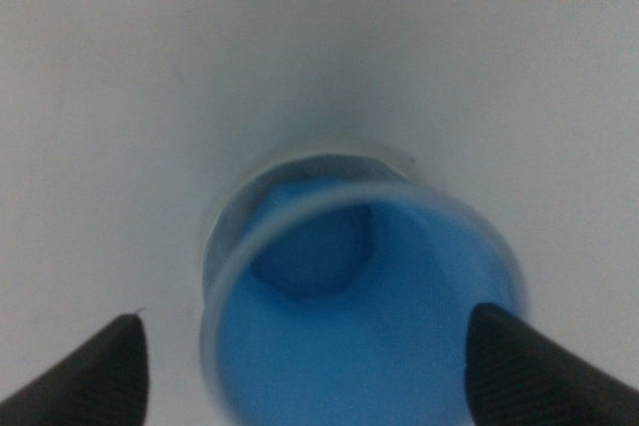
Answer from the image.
The cup at [360, 309] — how far ahead of the fingertips along the approach axis? Tell me briefly.
Answer: 7.0 cm from the fingertips.
Should the jaws be shifted right to match up with the cup at [360, 309]?
Answer: yes
